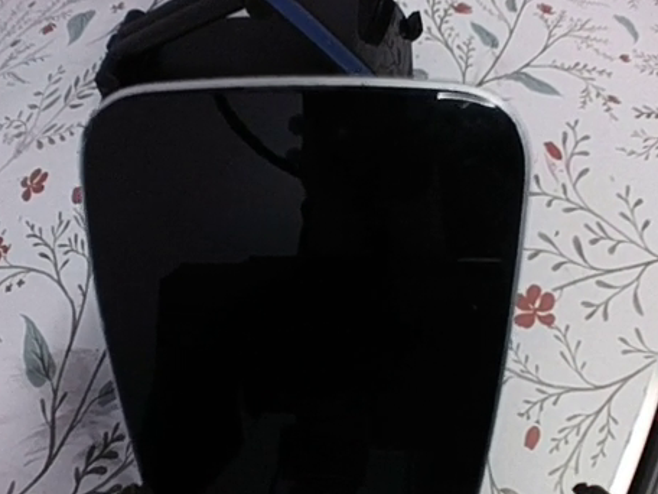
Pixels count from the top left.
camera to the surface at x=302, y=59 distance pls
(Unit: inches) Roughly is fine. Just the number.
Answer: 9
camera to the surface at x=221, y=130 distance pls
(Unit: inches) Roughly is fine. Just the number.
Answer: 3
camera to the surface at x=254, y=471 distance pls
(Unit: inches) Roughly is fine. Just the number.
Answer: 3
camera to the surface at x=439, y=0 distance pls
(Unit: inches) Roughly is fine. Just the number.
Answer: 10
camera to the surface at x=582, y=231 distance pls
(Unit: inches) Roughly is fine. Just the number.
Answer: 7
camera to the surface at x=119, y=291 distance pls
(Unit: inches) Roughly is fine. Just the number.
Answer: 3
